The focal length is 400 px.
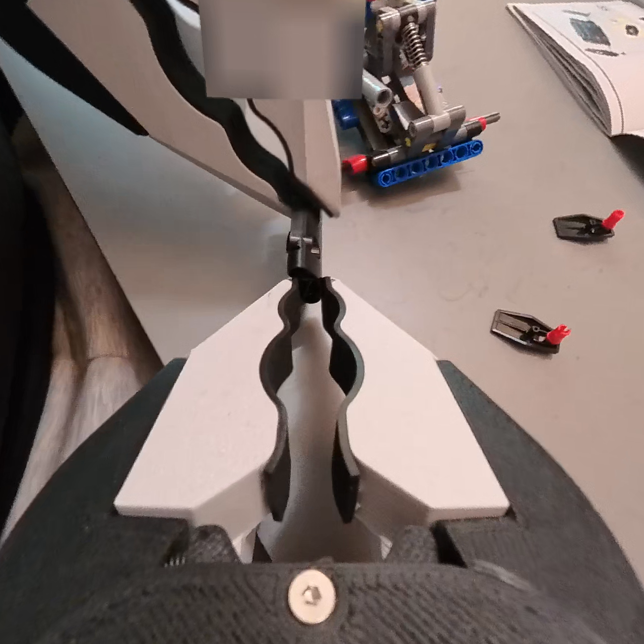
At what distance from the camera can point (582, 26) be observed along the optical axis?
0.276 metres

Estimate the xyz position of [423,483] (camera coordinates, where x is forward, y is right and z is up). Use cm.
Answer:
(6.8, 1.7, -2.7)

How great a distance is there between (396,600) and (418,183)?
195mm

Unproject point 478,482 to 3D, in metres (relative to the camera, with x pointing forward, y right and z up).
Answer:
(0.069, 0.026, -0.027)

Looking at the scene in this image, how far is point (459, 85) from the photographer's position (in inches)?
9.71

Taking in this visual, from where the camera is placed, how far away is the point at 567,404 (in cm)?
16.5

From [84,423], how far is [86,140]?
0.446 ft

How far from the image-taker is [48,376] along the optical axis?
0.184m

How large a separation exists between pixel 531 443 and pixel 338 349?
0.048 m

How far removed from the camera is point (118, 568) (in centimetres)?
5.5

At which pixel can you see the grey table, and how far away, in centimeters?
[428,280], 18.3 centimeters

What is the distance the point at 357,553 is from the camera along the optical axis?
133 millimetres

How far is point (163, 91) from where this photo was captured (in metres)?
0.115

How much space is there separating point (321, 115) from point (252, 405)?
90 millimetres

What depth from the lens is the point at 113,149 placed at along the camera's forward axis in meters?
0.192

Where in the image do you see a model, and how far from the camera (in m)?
(407,84), 0.184 m

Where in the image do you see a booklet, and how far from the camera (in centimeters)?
(639, 74), 24.8 centimeters

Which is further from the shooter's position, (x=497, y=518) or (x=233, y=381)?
(x=233, y=381)
